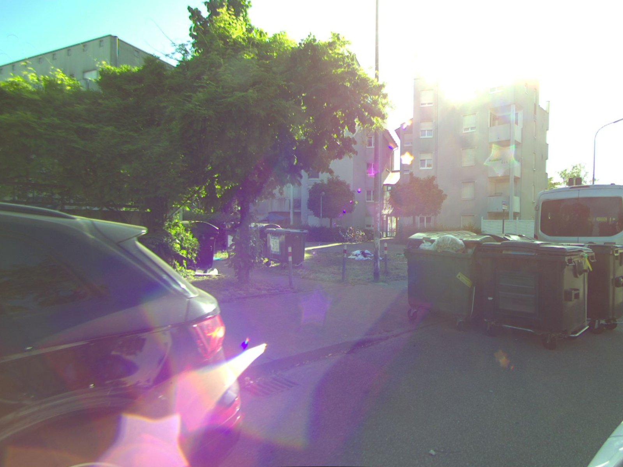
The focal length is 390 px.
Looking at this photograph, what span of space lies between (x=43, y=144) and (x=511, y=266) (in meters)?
7.42

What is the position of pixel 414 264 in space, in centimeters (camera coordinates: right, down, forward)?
(172, 50, 637)

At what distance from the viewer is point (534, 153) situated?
1268 inches

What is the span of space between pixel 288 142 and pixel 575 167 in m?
76.9

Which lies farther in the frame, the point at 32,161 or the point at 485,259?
the point at 32,161

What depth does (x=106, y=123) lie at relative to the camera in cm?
725

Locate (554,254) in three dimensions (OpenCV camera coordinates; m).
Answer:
(3.03, 0.26, 4.71)

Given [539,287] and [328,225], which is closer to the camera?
[539,287]

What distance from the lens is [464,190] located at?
3195 centimetres

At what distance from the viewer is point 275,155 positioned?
782cm

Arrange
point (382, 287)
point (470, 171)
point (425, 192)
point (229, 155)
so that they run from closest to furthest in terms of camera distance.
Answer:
point (229, 155)
point (382, 287)
point (425, 192)
point (470, 171)

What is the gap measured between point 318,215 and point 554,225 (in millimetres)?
22540

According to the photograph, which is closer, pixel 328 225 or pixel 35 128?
pixel 35 128

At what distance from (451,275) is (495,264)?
2.21 feet

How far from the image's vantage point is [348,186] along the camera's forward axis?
102ft

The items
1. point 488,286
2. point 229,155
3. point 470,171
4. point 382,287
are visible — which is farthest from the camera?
point 470,171

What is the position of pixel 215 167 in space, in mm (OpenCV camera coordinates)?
(-1843, -1229, 7486)

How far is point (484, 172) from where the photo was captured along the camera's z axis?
30.7 meters

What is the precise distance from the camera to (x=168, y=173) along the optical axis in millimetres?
7550

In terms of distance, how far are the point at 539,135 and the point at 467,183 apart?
8164 mm

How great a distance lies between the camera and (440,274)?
5987mm

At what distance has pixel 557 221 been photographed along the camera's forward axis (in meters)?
8.77

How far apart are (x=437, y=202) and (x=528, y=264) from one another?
23955mm
